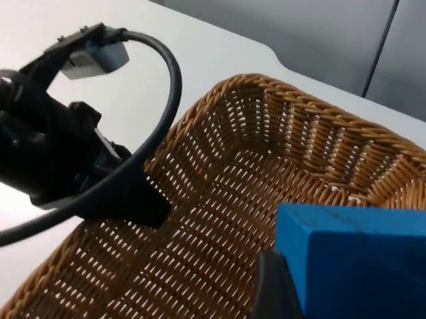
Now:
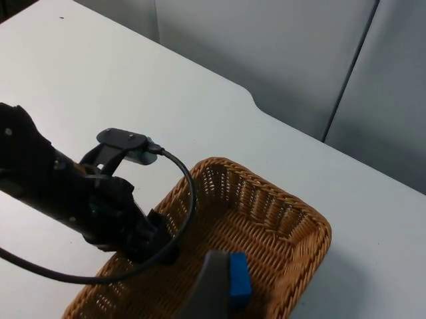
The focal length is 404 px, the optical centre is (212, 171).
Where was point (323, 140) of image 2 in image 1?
[363, 96]
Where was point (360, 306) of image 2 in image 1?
out of view
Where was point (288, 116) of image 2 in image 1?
[319, 73]
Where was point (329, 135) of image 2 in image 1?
[370, 92]
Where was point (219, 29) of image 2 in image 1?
out of view
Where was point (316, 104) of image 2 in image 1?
[353, 53]
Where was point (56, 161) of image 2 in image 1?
moved
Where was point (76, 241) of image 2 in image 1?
hidden
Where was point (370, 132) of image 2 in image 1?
[421, 81]
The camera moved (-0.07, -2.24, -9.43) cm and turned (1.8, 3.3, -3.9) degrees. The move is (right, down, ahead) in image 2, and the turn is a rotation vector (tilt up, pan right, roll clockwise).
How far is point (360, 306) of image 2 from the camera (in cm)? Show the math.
Same point in image 1: out of view, so can't triangulate
Estimated depth ≈ 50.7 cm
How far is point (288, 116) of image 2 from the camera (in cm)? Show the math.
Same point in image 1: (319, 73)
Lens distortion: small
With the camera's turn undone = (319, 73) rotated by (-1.8, -3.3, 3.9) degrees = (300, 94)
Parallax in y = 94 - 116 = -22 px
Pixels from centre = 94 - 171 = -77 px
Depth = (focal length * move down - pixels from centre * move ahead) / parallax = (404 * (-2.24) - (-77) * (-9.43)) / (-22) = (-904.96 - 726.11) / (-22) = -1631.07 / (-22) = 74.1 cm
